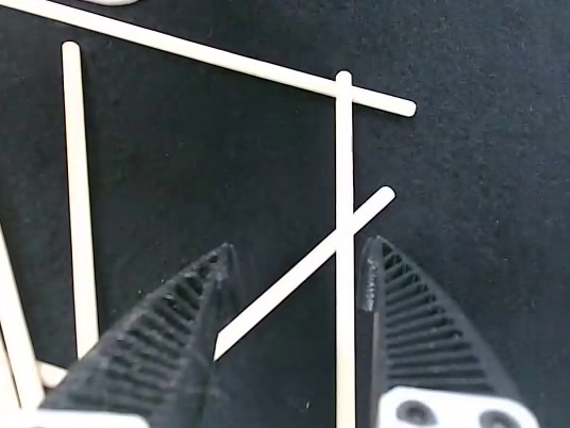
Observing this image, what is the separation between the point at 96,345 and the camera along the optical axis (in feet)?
0.32

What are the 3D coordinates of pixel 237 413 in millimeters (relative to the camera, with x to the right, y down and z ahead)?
(-15, 61, 150)

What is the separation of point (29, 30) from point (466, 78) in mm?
170

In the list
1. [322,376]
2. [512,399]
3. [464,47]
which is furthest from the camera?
[464,47]

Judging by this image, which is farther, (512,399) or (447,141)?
(447,141)

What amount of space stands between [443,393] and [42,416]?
66 mm

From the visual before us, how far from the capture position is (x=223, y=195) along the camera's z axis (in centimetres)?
16.8

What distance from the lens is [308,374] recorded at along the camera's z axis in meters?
0.16

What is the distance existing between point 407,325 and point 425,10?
154 millimetres

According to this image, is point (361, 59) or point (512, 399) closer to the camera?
point (512, 399)

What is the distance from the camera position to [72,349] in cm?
14.7

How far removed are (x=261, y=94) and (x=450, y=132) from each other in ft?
0.25

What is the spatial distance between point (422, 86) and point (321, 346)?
0.11m

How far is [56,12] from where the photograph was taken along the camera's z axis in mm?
175

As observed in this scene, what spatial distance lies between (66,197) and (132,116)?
3.6cm

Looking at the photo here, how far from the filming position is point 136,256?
15.7 cm

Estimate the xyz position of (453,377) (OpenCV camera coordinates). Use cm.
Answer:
(3.0, 2.9, 8.8)

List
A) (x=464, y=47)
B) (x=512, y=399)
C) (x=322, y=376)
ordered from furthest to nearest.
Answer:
1. (x=464, y=47)
2. (x=322, y=376)
3. (x=512, y=399)

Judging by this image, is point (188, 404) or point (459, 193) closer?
point (188, 404)

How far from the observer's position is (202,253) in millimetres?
161

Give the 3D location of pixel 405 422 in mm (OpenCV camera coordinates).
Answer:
(19, 33, 78)

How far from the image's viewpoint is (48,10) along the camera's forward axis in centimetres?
17.5

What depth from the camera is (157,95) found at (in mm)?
174
